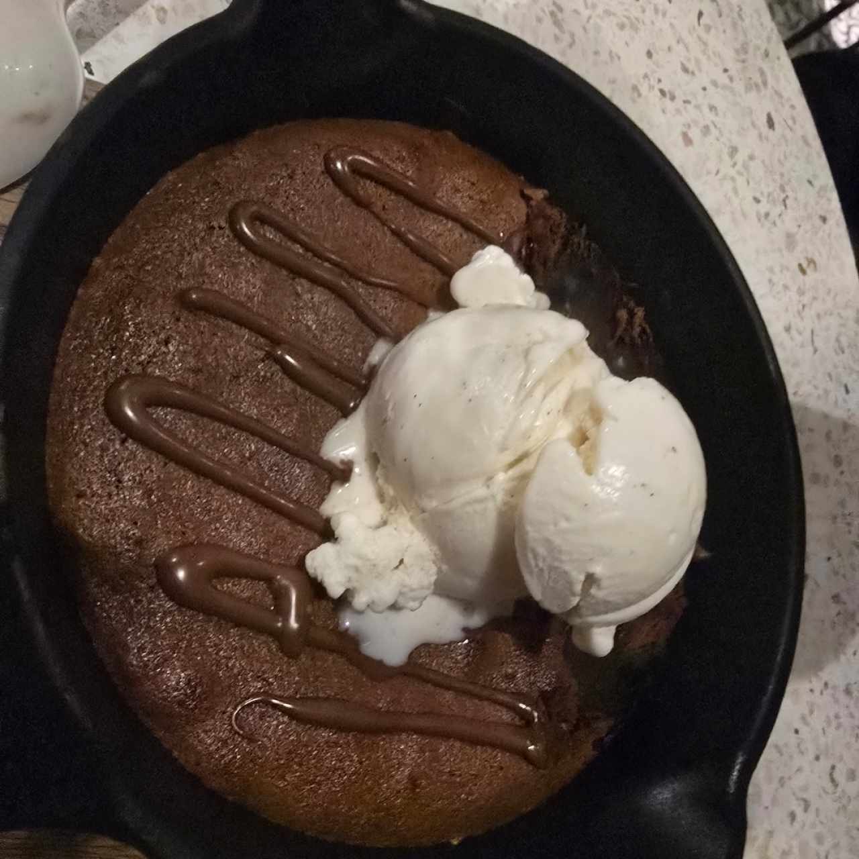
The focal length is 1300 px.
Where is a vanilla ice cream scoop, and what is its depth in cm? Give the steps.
Location: (505, 478)
Opposite edges: (309, 553), (694, 433)
Span in pixels = sqrt((694 - 309)^2 + (553 - 433)^2) = 403 px
Physical span ≈ 8.2 cm
Depth = focal length * physical span / span in pixels = 1300 * 8.2 / 403 = 26.5 cm
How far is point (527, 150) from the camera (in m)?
0.309
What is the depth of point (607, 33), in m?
0.332
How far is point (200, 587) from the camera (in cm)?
25.9
